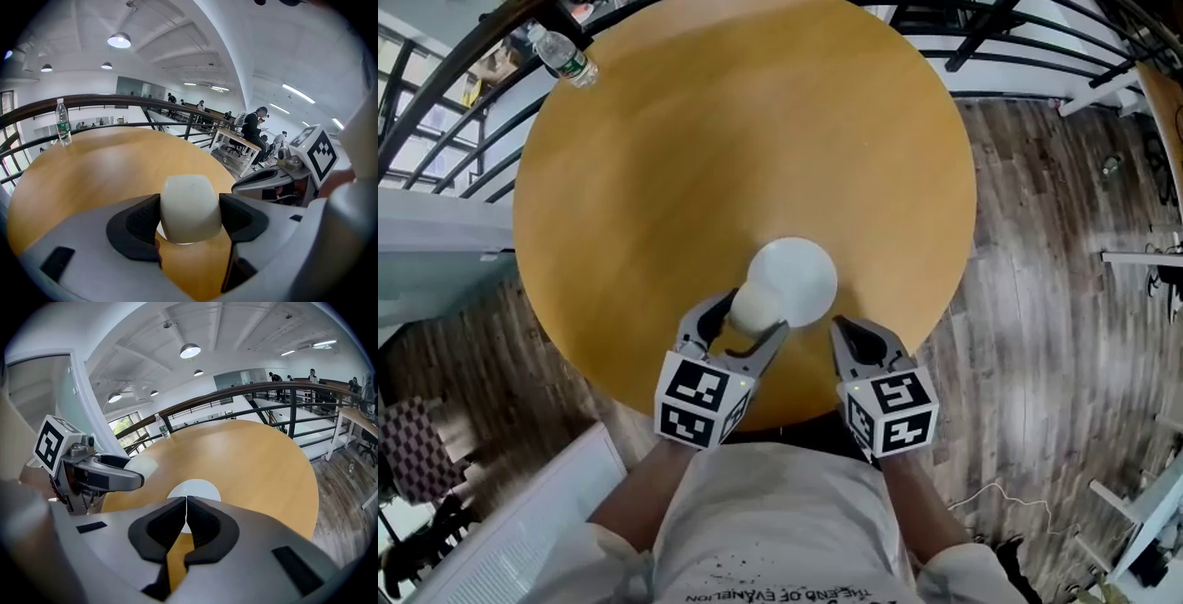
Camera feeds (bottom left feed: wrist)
The photo places the saucer at pixel (196,489) at a depth of 0.25 metres.
Measured from the camera, the closer of the spot at (152,426) and the spot at (238,405) is the spot at (238,405).
The spot at (112,459) lies at roughly 0.15 metres from the camera.
Between the spot at (212,384) and the spot at (162,514), the one that comes first in depth is the spot at (162,514).
The distance from the camera to the spot at (135,372) is 3.03 metres.
The distance between the lens and the spot at (260,408) is 0.64 metres.
The spot at (162,514) and the saucer at pixel (196,489) are 0.20 metres apart.
